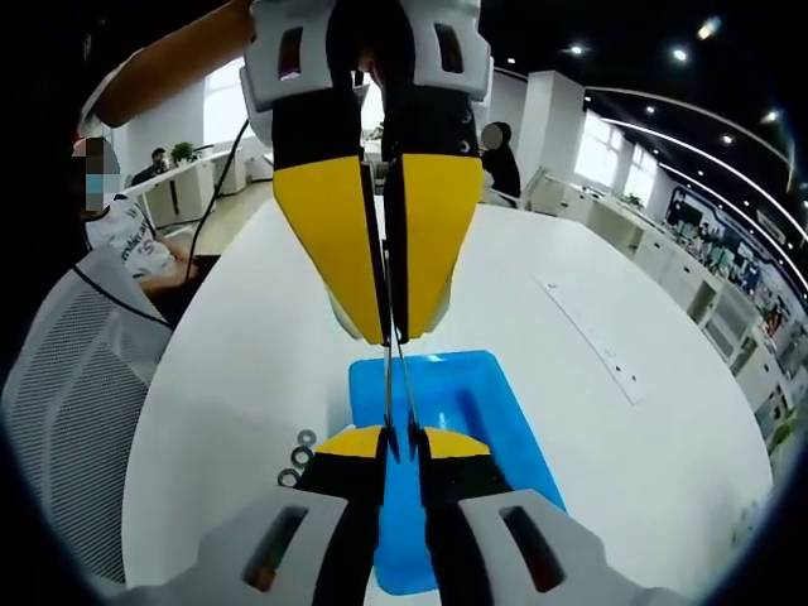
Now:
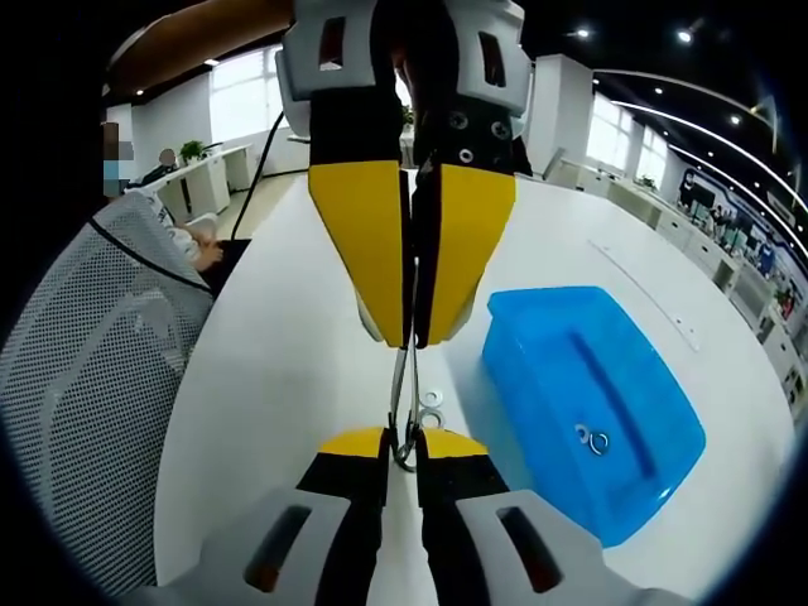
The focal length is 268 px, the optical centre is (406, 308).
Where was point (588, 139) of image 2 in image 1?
[577, 156]
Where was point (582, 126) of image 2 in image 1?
[571, 143]
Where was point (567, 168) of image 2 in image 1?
[552, 185]
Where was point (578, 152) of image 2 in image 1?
[565, 168]
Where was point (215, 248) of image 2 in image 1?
[190, 262]
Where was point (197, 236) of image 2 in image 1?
[174, 251]
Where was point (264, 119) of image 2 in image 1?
hidden
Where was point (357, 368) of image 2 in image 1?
[259, 407]
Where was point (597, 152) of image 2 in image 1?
[585, 169]
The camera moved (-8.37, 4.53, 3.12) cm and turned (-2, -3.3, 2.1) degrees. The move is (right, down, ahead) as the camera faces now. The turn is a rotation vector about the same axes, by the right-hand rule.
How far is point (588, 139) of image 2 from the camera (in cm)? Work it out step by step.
Match in image 1: (577, 156)
Lens distortion: too large to triangulate
Depth by eye ≈ 313.4 cm
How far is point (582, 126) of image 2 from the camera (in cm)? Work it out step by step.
Match in image 1: (571, 143)
Lens distortion: too large to triangulate
Depth by eye ≈ 293.8 cm
